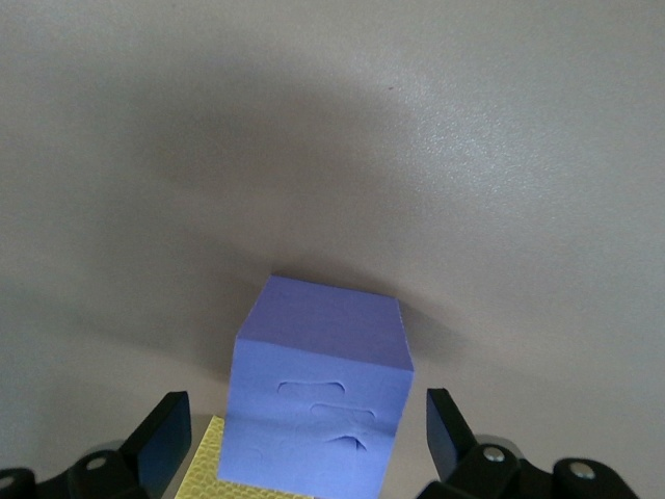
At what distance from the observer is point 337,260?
179 mm

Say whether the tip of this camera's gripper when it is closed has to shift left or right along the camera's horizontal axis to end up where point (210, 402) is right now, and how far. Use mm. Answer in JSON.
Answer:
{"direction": "left", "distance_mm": 52}

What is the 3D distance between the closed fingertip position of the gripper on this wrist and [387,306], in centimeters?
5.0

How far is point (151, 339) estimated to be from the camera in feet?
0.63

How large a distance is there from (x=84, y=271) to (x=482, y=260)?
180mm

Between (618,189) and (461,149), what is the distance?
6.8 cm

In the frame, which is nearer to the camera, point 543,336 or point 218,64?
point 218,64

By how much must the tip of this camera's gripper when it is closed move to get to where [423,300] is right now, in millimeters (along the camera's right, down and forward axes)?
(51, -37, 20)

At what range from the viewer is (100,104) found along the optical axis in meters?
0.16

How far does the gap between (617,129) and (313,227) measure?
129 millimetres

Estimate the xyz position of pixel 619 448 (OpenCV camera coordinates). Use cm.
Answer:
(14.5, 10.1, 20.3)

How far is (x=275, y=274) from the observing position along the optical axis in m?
0.18

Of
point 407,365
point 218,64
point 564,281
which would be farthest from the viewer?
point 564,281

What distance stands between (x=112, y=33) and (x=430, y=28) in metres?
0.12

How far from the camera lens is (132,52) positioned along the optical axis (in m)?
0.16

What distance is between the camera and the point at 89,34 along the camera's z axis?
155 mm

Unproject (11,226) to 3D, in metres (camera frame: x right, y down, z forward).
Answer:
(-0.145, -0.011, 0.178)

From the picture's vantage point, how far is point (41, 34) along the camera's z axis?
0.509 feet

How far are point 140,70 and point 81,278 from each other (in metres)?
0.10

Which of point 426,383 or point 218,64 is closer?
point 218,64

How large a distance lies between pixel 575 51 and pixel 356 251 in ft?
0.38

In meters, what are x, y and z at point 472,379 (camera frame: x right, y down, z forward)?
(0.067, 0.063, 0.195)

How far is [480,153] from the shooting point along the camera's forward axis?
16.3cm

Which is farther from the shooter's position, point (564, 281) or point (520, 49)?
point (564, 281)

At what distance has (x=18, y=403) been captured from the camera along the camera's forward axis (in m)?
0.21

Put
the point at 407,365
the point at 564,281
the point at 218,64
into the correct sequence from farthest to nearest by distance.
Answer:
1. the point at 564,281
2. the point at 218,64
3. the point at 407,365

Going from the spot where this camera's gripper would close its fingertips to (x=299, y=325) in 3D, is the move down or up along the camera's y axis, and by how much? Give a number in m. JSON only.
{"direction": "up", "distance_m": 0.033}
